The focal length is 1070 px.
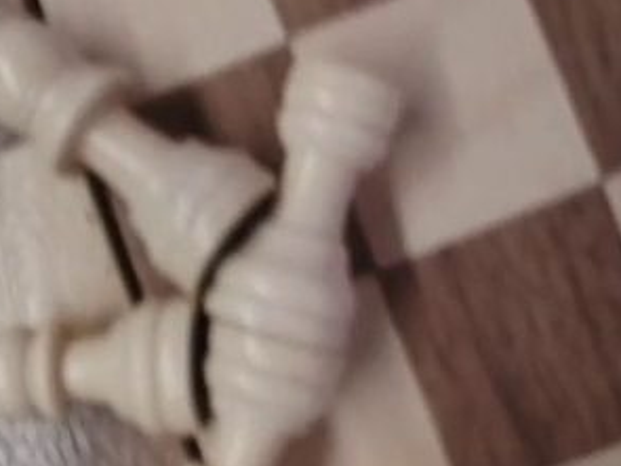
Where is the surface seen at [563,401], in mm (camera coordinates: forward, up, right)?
(128, -21, 31)

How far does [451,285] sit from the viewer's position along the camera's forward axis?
0.426 feet

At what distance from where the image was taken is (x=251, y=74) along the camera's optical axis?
133 millimetres

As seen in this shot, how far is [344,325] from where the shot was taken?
12.0 cm

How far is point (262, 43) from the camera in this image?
0.437 feet

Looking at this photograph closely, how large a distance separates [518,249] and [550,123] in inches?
0.63

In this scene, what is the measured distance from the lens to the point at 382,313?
13.1cm

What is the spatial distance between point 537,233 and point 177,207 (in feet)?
0.14

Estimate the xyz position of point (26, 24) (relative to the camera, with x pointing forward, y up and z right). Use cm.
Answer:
(12.7, 2.5, -3.5)

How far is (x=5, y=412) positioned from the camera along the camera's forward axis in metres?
0.13

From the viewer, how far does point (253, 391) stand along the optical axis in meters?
0.12

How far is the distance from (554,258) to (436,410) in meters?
0.02

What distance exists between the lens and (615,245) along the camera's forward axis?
128 millimetres

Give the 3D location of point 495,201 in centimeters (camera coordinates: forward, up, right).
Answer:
(12.9, 0.4, 2.3)

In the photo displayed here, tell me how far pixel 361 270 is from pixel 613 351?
32mm

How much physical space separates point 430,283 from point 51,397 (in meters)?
0.05

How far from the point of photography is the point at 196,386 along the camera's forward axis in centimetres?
12.2

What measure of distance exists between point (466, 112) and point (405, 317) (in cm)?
2.6
